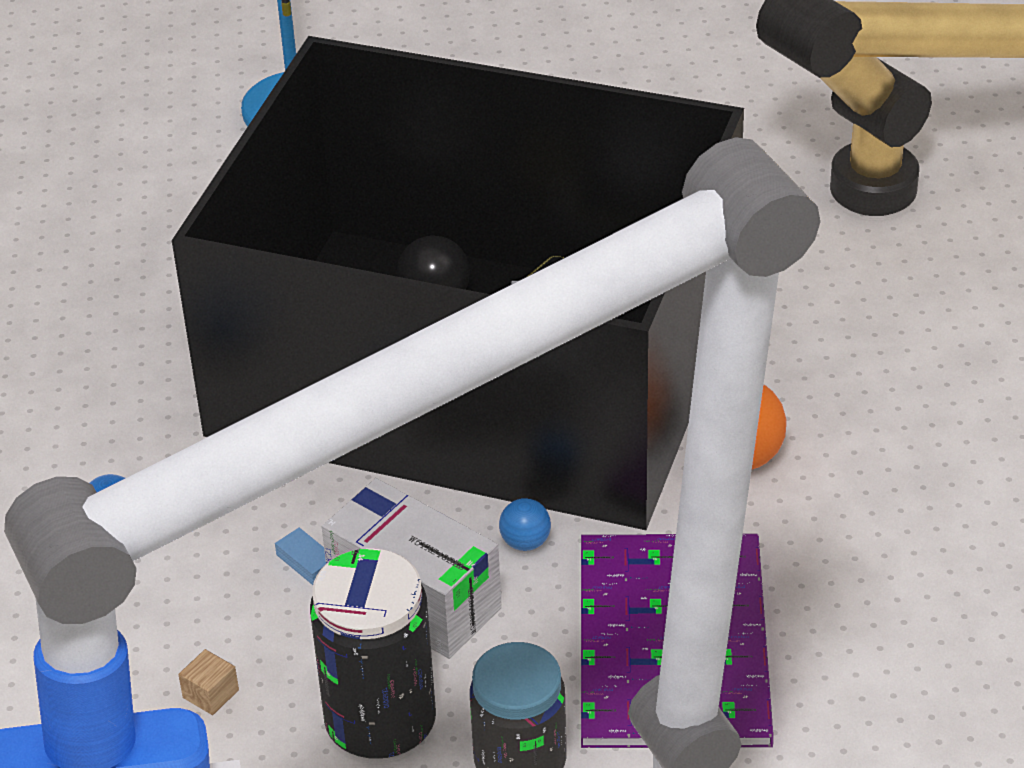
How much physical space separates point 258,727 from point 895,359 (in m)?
0.67

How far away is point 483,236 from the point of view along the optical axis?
225.7 centimetres

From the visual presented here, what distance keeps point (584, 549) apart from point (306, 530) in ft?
0.77

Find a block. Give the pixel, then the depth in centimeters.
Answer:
(301, 554), 198.8 centimeters

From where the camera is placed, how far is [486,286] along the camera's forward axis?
88.48 inches

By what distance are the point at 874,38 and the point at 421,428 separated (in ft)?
1.74

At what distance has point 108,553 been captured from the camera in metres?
1.26

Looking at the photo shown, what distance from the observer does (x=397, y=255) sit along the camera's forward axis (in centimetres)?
228.4

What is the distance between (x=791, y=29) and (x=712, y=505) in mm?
758

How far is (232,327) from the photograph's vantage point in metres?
2.01

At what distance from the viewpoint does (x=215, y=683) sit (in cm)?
186.8

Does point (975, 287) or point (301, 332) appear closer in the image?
point (301, 332)

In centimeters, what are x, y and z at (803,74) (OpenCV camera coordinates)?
(29.7, -31.6, 248.2)

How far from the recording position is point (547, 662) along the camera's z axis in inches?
70.21

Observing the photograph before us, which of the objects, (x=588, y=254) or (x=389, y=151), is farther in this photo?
(x=389, y=151)

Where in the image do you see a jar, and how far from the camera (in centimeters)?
(518,708), 175.4 centimeters

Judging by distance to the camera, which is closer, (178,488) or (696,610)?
(178,488)

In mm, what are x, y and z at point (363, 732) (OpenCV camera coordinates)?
(-111, 261, 1821)

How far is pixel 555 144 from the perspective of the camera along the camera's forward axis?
2.16m
